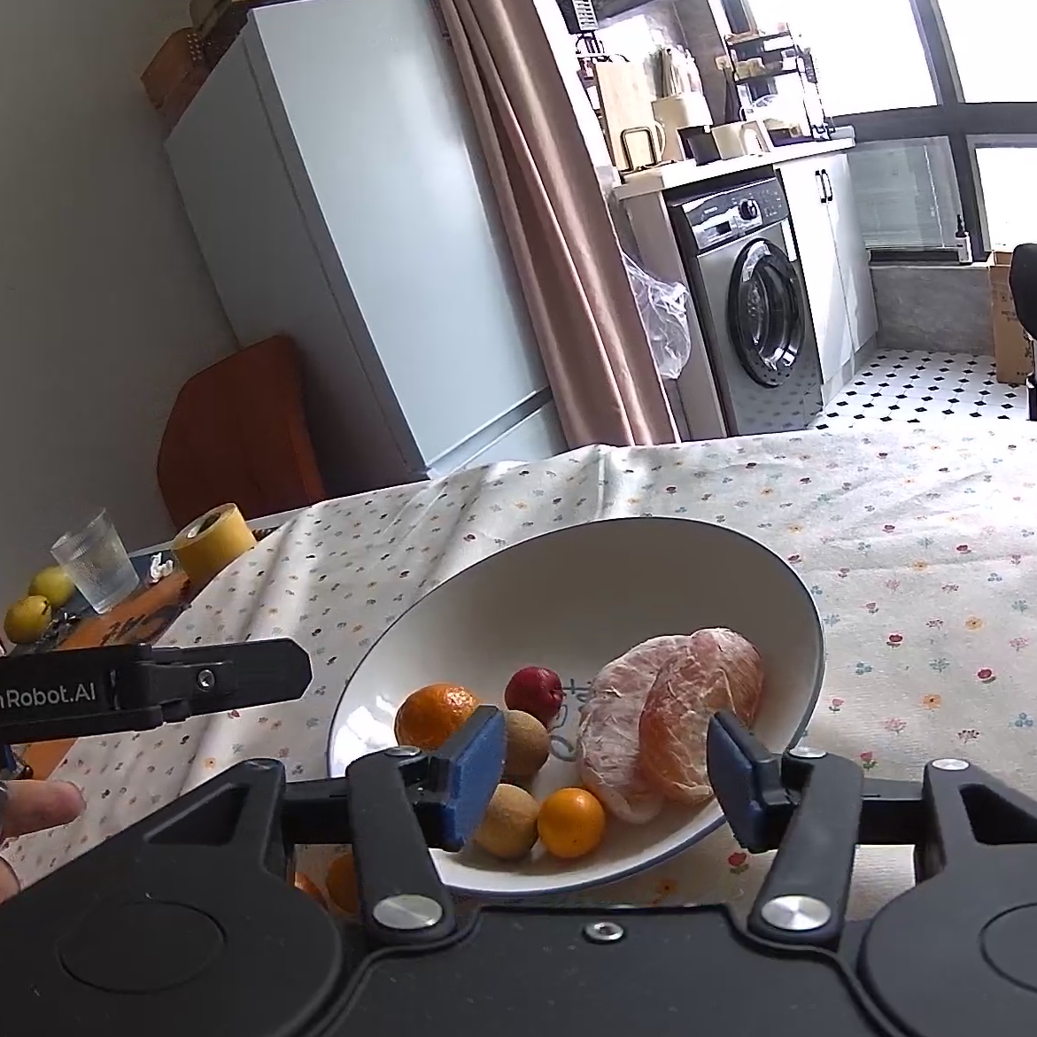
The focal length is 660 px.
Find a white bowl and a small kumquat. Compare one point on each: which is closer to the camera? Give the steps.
White bowl: at (584, 563), depth ≈ 33.4 cm
Small kumquat: at (573, 820), depth ≈ 21.0 cm
Comparison: 21.0 < 33.4
Closer: small kumquat
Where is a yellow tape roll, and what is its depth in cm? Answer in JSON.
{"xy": [216, 537], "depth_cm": 53.5}
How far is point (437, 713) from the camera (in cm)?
25.2
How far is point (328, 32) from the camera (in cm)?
74.2
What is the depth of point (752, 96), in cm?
219.0
